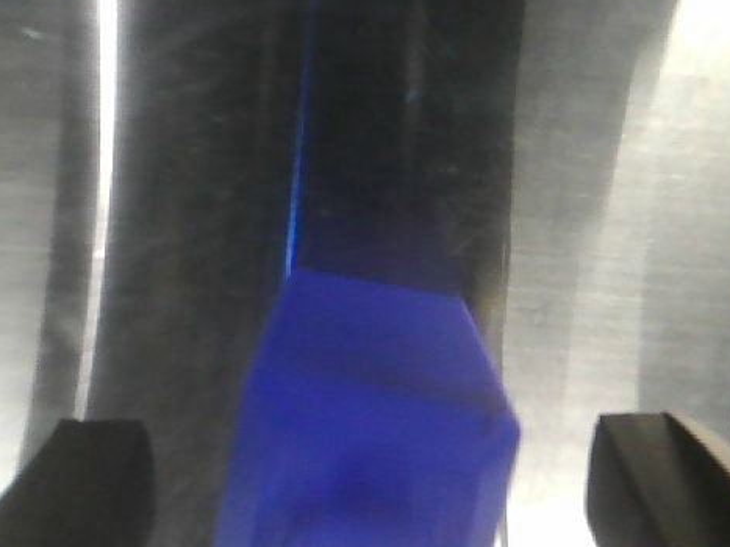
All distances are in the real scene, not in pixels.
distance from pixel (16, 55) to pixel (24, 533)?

About 13.1 cm.

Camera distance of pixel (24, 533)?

About 8.5 cm.

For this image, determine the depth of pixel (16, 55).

About 18.0 cm.

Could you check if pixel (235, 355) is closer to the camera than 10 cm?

Nope.

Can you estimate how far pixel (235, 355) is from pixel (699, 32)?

About 13.7 cm.

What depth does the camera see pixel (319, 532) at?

About 11.3 cm.

